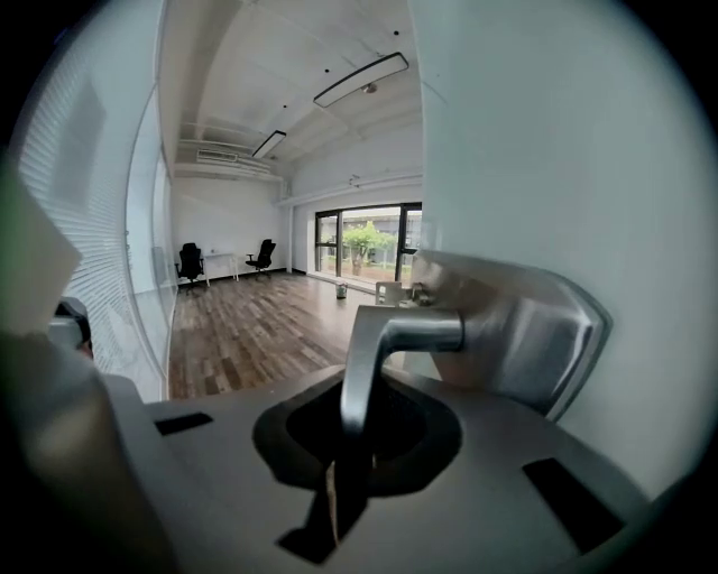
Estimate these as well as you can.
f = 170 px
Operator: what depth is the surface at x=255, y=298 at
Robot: ~9.4 feet
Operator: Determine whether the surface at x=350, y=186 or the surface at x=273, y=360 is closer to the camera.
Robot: The surface at x=273, y=360
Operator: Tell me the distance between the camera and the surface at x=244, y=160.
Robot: ~10.6 feet
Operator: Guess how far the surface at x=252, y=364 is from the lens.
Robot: ~4.3 feet
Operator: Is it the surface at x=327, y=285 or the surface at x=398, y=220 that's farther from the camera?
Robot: The surface at x=327, y=285
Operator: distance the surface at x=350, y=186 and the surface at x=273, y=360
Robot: ~9.6 feet
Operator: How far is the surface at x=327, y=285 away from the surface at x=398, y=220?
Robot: ~7.0 feet
